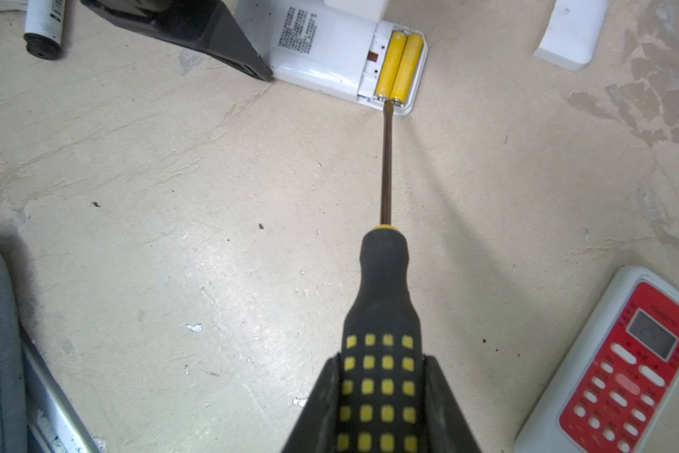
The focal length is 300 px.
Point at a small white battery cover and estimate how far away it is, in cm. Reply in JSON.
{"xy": [567, 46], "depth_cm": 20.3}
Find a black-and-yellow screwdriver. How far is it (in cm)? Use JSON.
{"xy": [382, 426], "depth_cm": 6.6}
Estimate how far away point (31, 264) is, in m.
0.193
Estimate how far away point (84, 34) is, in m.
0.213
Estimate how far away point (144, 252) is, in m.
0.195
